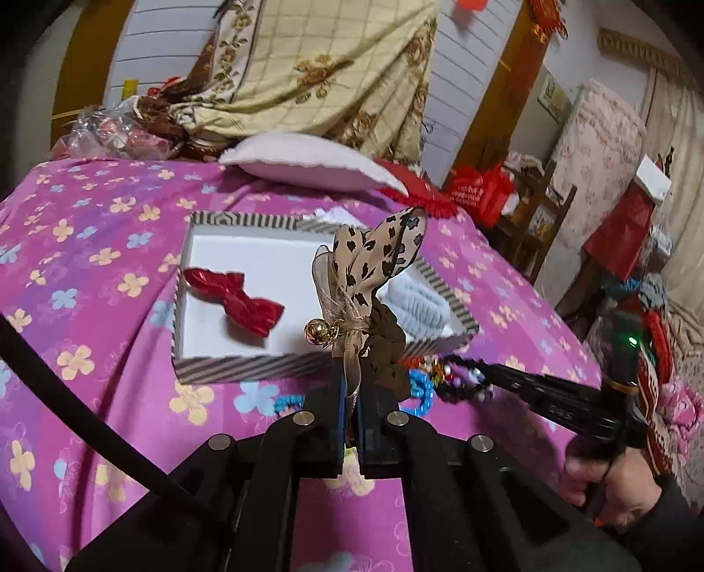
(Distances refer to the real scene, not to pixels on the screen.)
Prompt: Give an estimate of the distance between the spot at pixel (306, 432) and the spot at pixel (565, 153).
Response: About 1893mm apart.

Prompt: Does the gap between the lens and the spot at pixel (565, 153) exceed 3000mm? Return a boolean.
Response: false

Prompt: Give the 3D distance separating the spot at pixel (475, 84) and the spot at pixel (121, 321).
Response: The distance is about 1646mm.

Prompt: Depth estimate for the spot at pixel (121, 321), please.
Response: Somewhere near 178mm.

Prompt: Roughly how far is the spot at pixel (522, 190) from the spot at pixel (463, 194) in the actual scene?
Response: Roughly 332mm in a straight line.

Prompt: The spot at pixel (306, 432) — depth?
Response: It's roughly 74mm from the lens.

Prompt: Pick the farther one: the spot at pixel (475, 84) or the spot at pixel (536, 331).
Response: The spot at pixel (475, 84) is more distant.

